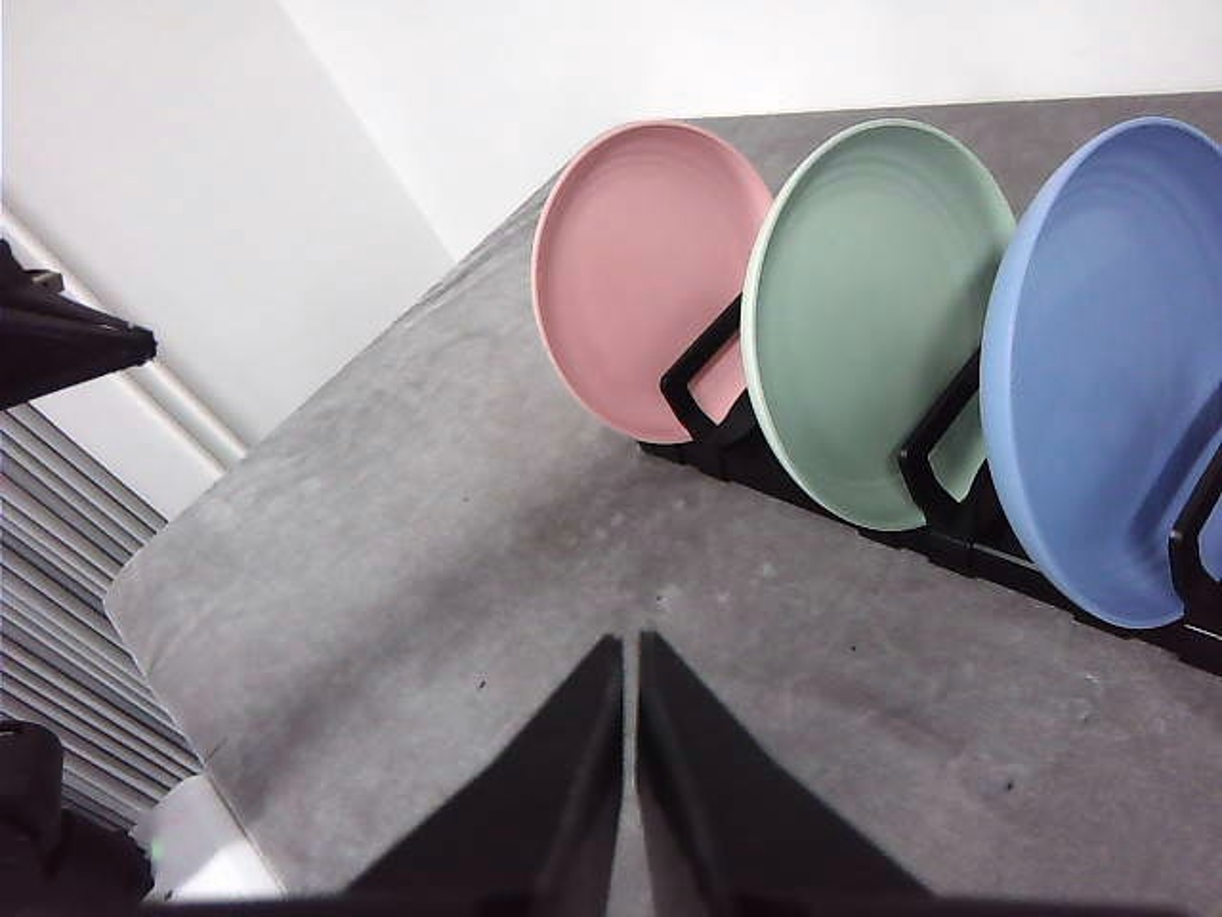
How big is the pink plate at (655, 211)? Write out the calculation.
Real size ≈ 18.7 cm
Edge pixels: (586, 406), (686, 125)
Size in pixels = √((686 - 586)² + (406 - 125)²) = 298 px
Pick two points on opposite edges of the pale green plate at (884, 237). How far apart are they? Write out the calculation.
Real size ≈ 18.6 cm
Edge pixels: (806, 490), (919, 125)
Size in pixels = √((919 - 806)² + (490 - 125)²) = 382 px
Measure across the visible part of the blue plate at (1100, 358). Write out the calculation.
Real size ≈ 18.7 cm
Edge pixels: (1101, 134), (1101, 616)
Size in pixels = 616 - 134 = 482 px
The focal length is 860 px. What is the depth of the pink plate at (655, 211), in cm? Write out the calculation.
Distance = focal length · real size / size in pixels = 860 · 18.7 / 298 = 54.0 cm
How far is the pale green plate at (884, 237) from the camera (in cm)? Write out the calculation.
Distance = focal length · real size / size in pixels = 860 · 18.6 / 382 = 41.9 cm
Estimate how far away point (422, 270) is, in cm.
167.4
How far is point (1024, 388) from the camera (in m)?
0.35
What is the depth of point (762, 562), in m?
0.50
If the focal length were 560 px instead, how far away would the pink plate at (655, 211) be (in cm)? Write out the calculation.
Distance = focal length · real size / size in pixels = 560 · 18.7 / 298 = 35.1 cm
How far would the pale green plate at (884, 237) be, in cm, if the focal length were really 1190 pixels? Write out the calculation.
Distance = focal length · real size / size in pixels = 1190 · 18.6 / 382 = 57.9 cm
